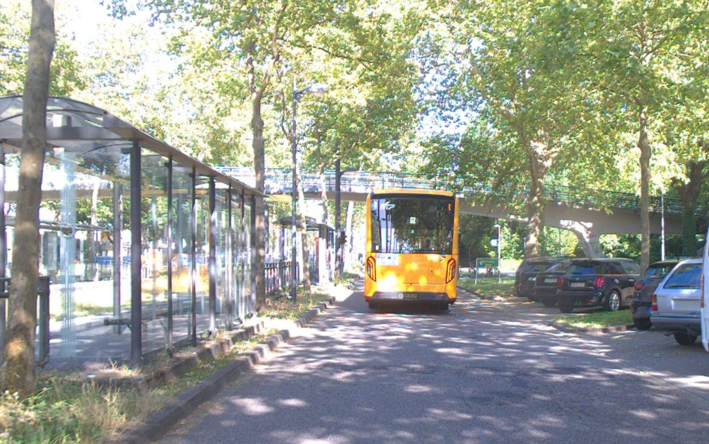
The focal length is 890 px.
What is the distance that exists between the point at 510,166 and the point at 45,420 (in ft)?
123

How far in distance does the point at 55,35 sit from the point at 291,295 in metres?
22.4

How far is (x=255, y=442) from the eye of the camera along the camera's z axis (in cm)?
740

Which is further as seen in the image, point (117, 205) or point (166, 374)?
point (117, 205)

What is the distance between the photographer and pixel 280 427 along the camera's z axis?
8065 mm

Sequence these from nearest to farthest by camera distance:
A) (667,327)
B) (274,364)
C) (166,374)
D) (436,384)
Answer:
(166,374)
(436,384)
(274,364)
(667,327)

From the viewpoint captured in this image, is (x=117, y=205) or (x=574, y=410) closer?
(x=574, y=410)

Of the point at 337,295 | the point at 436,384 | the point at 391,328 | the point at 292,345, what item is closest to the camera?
the point at 436,384

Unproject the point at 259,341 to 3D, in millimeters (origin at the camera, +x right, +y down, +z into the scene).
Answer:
(-1529, 1846, 14448)

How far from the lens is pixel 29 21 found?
7366 millimetres

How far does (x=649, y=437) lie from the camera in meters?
7.62

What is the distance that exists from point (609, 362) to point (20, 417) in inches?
363

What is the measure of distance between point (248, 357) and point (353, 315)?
11.2 meters

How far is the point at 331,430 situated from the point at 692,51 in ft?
56.3

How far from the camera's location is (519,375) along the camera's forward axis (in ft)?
38.3

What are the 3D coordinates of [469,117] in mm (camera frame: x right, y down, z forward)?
(5849, -5060, 45028)

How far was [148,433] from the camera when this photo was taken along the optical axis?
7.17m

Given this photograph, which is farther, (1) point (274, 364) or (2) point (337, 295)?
(2) point (337, 295)

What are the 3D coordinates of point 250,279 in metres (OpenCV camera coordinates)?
(-1.96, 1.04, 16.96)

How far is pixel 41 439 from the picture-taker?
5.95 metres

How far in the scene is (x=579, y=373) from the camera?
1192 cm

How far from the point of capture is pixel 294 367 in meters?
12.4

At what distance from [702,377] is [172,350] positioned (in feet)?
22.2
